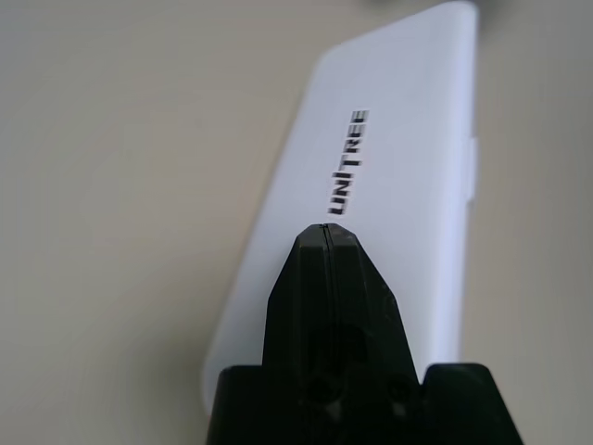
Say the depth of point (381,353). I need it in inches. Approx. 2.7 in.
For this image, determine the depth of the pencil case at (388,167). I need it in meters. Approx. 0.137 m.
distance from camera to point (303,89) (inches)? Approx. 9.6 in.
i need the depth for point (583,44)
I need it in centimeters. Approx. 26.9 cm.
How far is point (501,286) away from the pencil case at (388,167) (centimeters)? Approx. 9.4 cm.
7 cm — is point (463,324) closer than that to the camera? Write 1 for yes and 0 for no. 0
